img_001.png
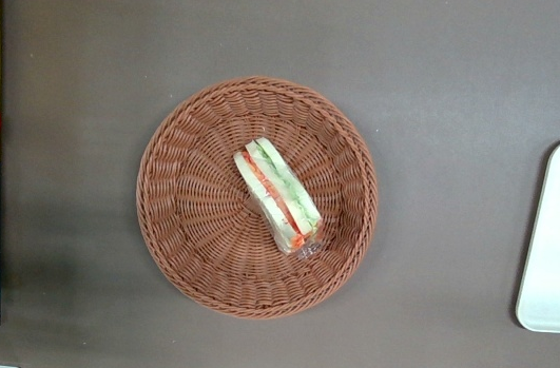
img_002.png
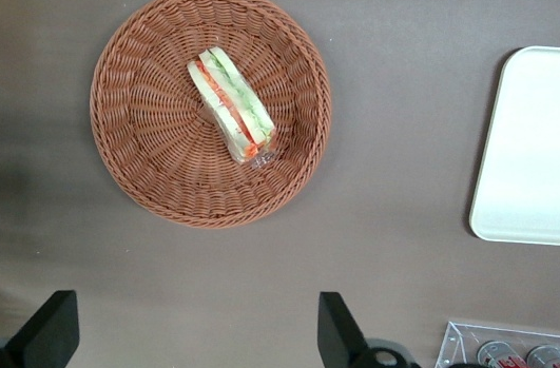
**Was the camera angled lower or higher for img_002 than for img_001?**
Lower

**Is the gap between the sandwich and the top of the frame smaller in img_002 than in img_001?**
Yes

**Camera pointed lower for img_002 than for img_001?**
Yes

